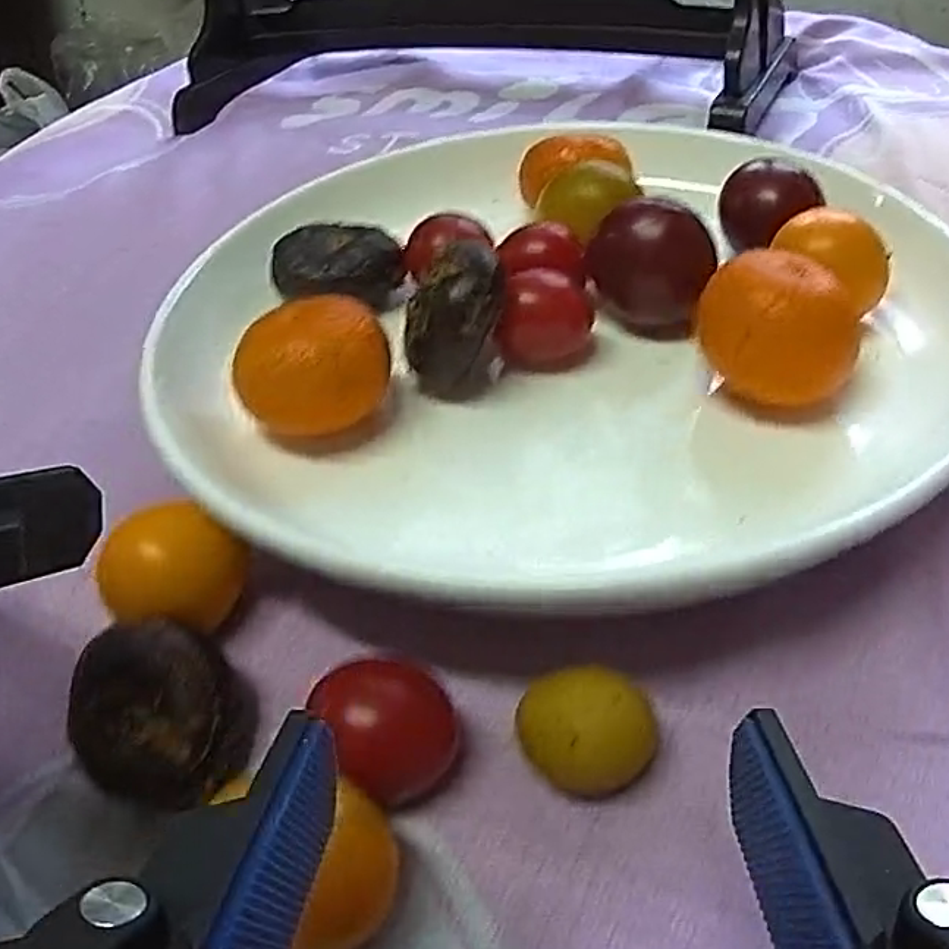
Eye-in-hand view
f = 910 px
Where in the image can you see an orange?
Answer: (172, 563)
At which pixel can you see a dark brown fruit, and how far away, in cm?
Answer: (159, 715), 17.2 cm
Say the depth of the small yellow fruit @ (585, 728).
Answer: Approximately 16.7 cm
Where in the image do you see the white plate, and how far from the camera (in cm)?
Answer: (603, 515), 22.4 cm
